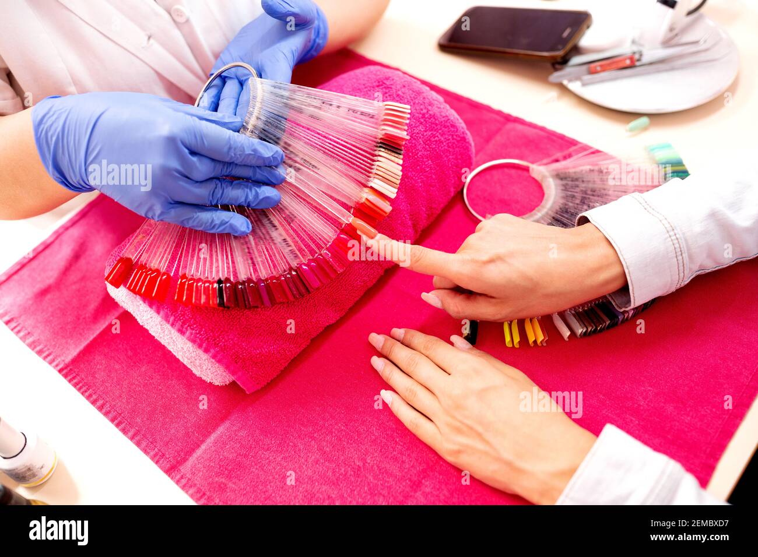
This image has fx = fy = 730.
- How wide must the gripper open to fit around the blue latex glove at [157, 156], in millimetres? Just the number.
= 87
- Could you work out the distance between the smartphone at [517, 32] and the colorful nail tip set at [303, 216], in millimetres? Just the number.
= 359
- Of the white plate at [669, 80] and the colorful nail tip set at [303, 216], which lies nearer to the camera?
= colorful nail tip set
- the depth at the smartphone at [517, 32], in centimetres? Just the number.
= 77.0
